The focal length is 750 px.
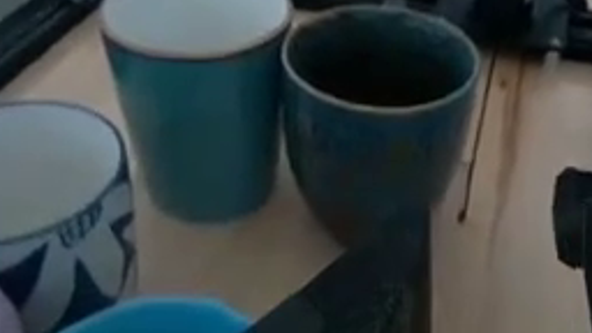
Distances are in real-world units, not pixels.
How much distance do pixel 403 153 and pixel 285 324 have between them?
29.1 cm

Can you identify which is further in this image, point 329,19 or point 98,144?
point 329,19

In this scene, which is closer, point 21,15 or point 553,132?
point 553,132

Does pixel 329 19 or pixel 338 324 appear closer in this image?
pixel 338 324

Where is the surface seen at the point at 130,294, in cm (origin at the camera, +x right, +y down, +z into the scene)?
(-7.2, 5.7, 36.6)

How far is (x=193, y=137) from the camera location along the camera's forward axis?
15.63 inches

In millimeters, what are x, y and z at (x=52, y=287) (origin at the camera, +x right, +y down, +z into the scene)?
(-89, 45, 311)

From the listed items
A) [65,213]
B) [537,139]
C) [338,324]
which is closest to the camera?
[338,324]

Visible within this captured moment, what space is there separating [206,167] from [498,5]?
354 mm

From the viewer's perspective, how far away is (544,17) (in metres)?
0.654

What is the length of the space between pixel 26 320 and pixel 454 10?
47.7 centimetres

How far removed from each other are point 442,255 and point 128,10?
238mm

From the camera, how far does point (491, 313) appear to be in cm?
44.1

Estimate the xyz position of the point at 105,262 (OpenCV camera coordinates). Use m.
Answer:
(-0.074, 0.038, 0.325)

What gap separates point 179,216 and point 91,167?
130mm

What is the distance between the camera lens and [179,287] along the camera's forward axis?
0.411 meters

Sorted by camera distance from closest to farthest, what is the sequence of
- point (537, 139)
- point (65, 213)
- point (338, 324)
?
1. point (338, 324)
2. point (65, 213)
3. point (537, 139)

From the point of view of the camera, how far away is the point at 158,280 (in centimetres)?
41.6

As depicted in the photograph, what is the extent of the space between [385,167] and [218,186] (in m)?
0.105

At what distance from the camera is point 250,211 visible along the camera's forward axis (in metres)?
0.451

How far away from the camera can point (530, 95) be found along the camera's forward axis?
611 mm

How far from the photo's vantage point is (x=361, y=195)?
38.5cm

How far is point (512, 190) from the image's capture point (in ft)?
1.716
